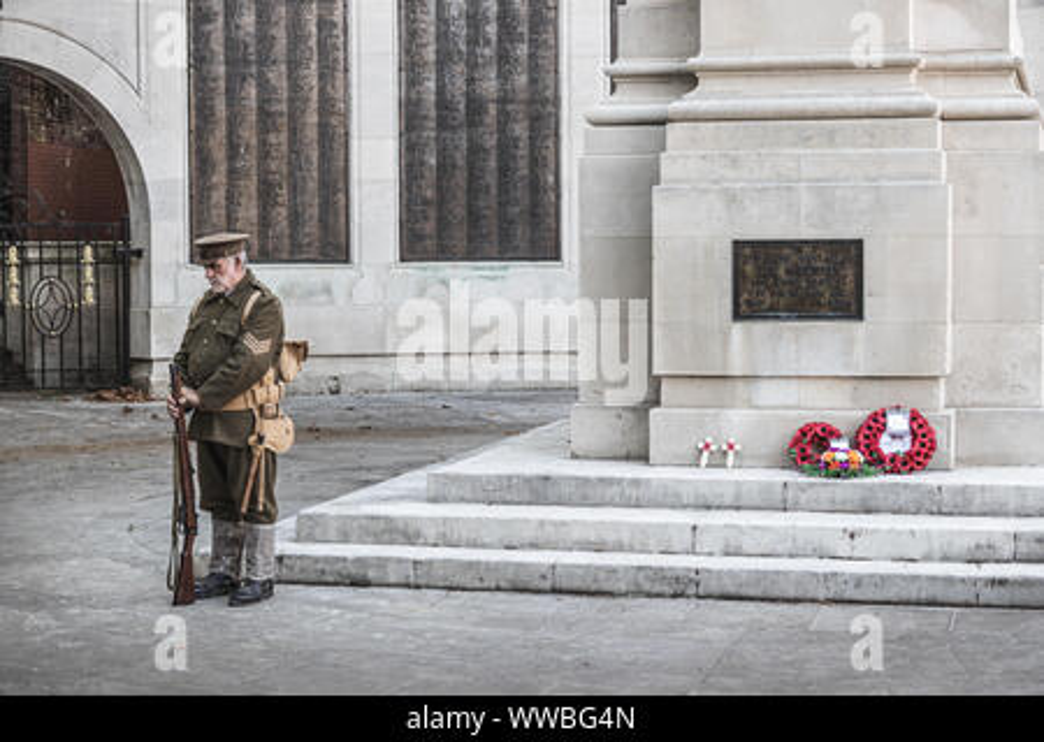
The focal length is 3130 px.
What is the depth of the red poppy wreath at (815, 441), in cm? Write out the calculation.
Edges: (831, 424), (793, 465)
True span ≈ 33.1 cm
Span in the image = √((831 − 793)² + (465 − 424)²) = 56 px
Distance from the camera = focal length × true span / span in the image = 3130 × 33.1 / 56 = 1850.1 cm
